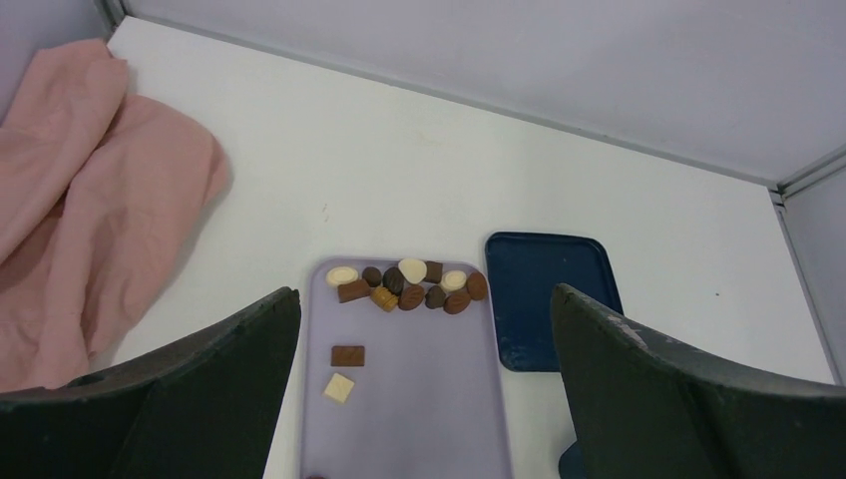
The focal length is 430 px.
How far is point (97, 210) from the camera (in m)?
0.415
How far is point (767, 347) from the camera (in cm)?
62.9
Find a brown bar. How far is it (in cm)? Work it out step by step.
Pixel: (347, 354)
Endpoints: (331, 356), (364, 356)
Span in the image = 364 - 331 = 33 px
Actual span ≈ 3.5 cm
Depth = focal length * actual span / span in the image = 430 * 3.5 / 33 = 45.6 cm
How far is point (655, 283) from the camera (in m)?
0.628
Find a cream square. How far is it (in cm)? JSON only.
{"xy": [339, 388], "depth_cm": 44.3}
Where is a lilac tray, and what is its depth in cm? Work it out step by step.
Pixel: (415, 428)
Endpoints: (306, 368), (498, 368)
Span in the image = 498 - 306 = 192 px
Actual span ≈ 21.7 cm
Depth = focal length * actual span / span in the image = 430 * 21.7 / 192 = 48.6 cm
